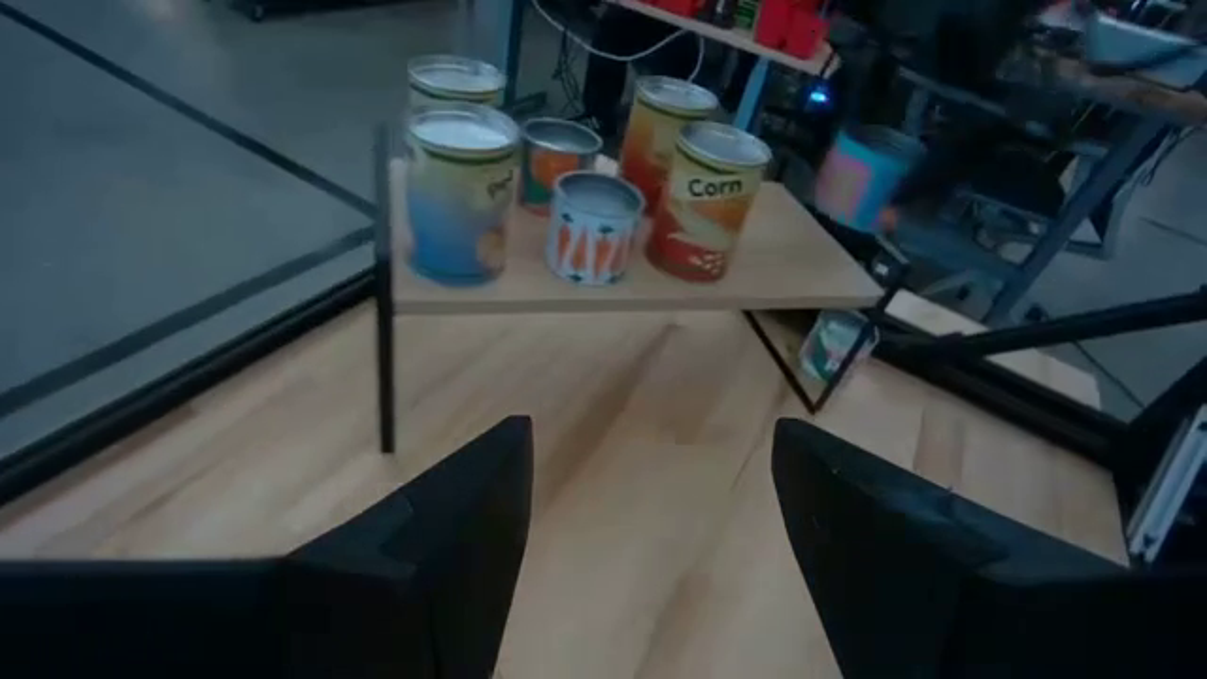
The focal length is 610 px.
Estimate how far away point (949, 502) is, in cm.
7.3
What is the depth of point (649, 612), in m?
0.421
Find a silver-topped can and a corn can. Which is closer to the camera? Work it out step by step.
Silver-topped can: pixel (449, 78), depth ≈ 42.5 cm
Corn can: pixel (462, 138), depth ≈ 35.7 cm
Compare the depths: 35.7 < 42.5
Closer to the camera: corn can
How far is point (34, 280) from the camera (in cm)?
165.3
